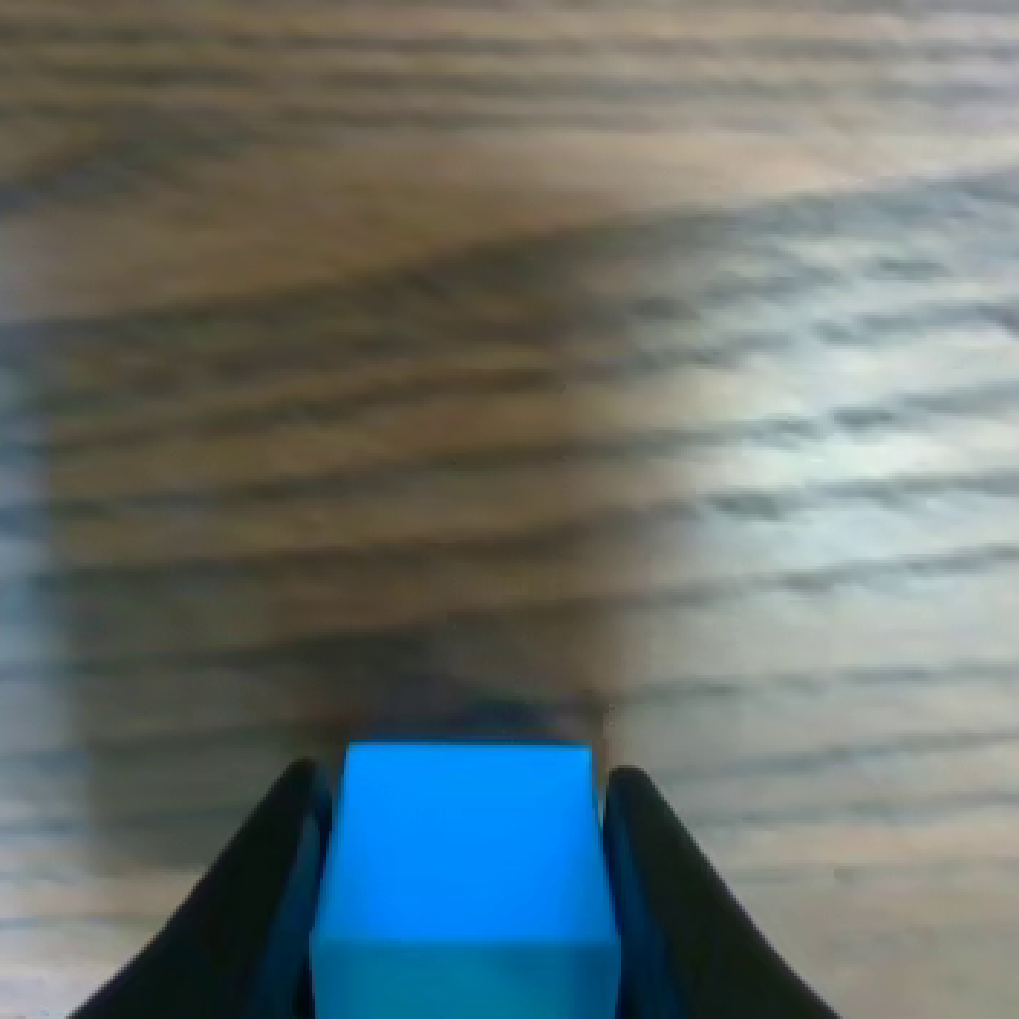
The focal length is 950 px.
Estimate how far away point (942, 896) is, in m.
0.11
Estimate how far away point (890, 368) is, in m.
0.08
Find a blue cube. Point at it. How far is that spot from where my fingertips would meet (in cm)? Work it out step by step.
Where the fingertips would meet: pixel (463, 820), depth ≈ 9.9 cm
Blue cube: pixel (469, 933), depth ≈ 7.1 cm
Ahead = object depth − fingertip depth = 7.1 − 9.9 = -2.8 cm
Right of the fingertips ≈ 0.0 cm
Down from the fingertips ≈ 0.0 cm
Straight-line distance = √(ahead² + right² + down²) = √((-2.8)² + 0.0² + 0.0²) = 2.8 cm
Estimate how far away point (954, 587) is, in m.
0.09
